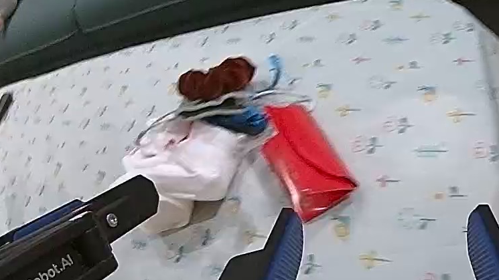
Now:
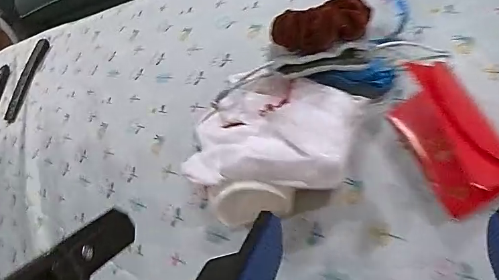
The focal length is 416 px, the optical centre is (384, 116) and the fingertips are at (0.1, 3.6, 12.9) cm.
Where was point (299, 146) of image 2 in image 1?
[192, 169]
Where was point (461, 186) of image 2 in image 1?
[308, 198]
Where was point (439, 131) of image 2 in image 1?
[291, 158]
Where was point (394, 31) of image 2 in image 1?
[272, 83]
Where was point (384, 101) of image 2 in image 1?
[261, 137]
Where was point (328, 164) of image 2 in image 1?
[210, 180]
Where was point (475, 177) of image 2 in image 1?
[316, 191]
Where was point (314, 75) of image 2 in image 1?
[206, 118]
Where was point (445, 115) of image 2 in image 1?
[288, 142]
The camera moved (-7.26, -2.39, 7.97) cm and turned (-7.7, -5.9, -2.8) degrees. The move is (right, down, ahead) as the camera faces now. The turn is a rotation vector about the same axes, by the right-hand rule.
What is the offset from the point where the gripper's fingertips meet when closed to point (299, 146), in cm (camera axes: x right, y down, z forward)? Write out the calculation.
In image 1: (192, 169)
Lens distortion: too large to triangulate
Estimated depth ≈ 24.5 cm
Right of the camera = (x - centre x) × depth / focal length = (299 - 384) × 24.5 / 416 = -5.0 cm
Down from the camera = (y - centre y) × depth / focal length = (146 - 116) × 24.5 / 416 = 1.8 cm
Offset = (right, down, depth) - fingertips = (-5.0, 1.8, 24.5) - (0.1, 3.6, 12.9) = (-5.1, -1.8, 11.6) cm
Between the fingers? no
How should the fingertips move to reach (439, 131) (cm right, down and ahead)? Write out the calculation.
In image 1: (291, 158)
Lens distortion: small
Corrected for the turn = (291, 158) rotated by (7.7, 5.9, 2.8) degrees = (335, 98)
Parallax in x = 335 - 439 = -104 px
Pixels from centre = 335 - 384 = -49 px
Depth = (focal length × move right - pixels from centre × move ahead) / parallax = (416 × (-7.26) - (-49) × 7.97) / (-104) = (-3020.16 - (-390.53)) / (-104) = -2629.63 / (-104) = 25.3 cm
Right of the camera = (x - centre x) × depth / focal length = (439 - 384) × 25.3 / 416 = 3.3 cm
Down from the camera = (y - centre y) × depth / focal length = (131 - 116) × 25.3 / 416 = 0.9 cm
Offset = (right, down, depth) - fingertips = (3.3, 0.9, 25.3) - (0.1, 3.6, 12.9) = (3.2, -2.7, 12.4) cm
Between the fingers? no
